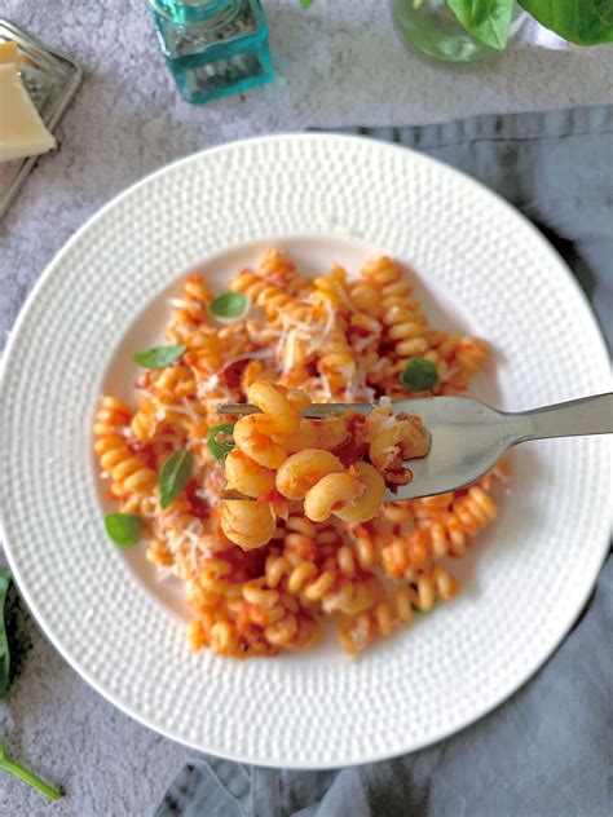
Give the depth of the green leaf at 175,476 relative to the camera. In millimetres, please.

588 millimeters

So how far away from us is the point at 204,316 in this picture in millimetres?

608 millimeters

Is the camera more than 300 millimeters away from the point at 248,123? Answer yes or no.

yes

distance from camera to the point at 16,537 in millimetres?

594 millimeters

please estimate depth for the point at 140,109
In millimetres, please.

645 millimeters

